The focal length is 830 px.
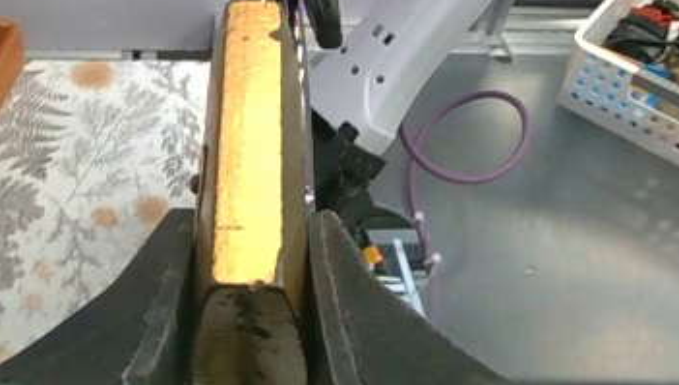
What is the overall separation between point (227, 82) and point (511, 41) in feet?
2.74

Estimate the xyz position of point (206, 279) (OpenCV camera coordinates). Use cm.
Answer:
(-1.6, 1.0, 10.1)

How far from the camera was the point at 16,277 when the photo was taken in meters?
0.60

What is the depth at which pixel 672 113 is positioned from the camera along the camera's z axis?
780 millimetres

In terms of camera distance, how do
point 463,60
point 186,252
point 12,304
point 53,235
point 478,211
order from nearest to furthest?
point 186,252, point 12,304, point 53,235, point 478,211, point 463,60

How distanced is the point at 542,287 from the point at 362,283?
60.6cm

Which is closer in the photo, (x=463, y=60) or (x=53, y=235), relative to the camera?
(x=53, y=235)

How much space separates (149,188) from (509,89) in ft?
1.27

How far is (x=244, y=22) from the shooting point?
127 millimetres

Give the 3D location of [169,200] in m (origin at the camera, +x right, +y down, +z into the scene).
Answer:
(-0.141, 0.006, 0.678)

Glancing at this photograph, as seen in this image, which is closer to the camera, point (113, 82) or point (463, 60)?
point (113, 82)

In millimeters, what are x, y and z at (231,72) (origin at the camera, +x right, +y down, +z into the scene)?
(-16, -18, 120)

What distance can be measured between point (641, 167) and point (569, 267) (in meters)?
0.17

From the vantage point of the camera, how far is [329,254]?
0.387 ft

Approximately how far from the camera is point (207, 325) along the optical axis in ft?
0.34

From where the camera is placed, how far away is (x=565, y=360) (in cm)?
64.6

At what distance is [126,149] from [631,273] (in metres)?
0.44

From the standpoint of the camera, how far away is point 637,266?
724 millimetres

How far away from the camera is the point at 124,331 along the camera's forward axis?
8.9 centimetres

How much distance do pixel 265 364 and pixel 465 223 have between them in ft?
2.04

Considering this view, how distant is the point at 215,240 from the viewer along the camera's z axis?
10.1 cm

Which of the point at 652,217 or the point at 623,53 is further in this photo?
the point at 623,53

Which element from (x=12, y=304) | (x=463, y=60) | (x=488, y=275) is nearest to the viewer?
(x=12, y=304)
